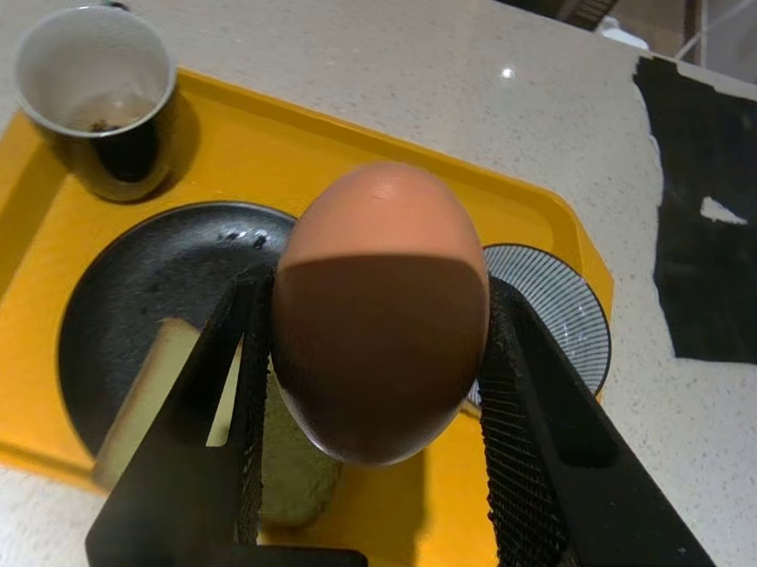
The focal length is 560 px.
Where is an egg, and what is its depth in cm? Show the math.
Position in the image: (380, 306)
Opposite edges: (273, 313), (489, 313)
Apparent size = 489 − 273 = 216 px
Physical size ≈ 4.2 cm
Distance from the camera = focal length × physical size ÷ apparent size = 560 × 4.2 ÷ 216 = 10.9 cm
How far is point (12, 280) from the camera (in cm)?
35.9
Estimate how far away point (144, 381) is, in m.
0.316
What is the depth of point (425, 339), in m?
0.103
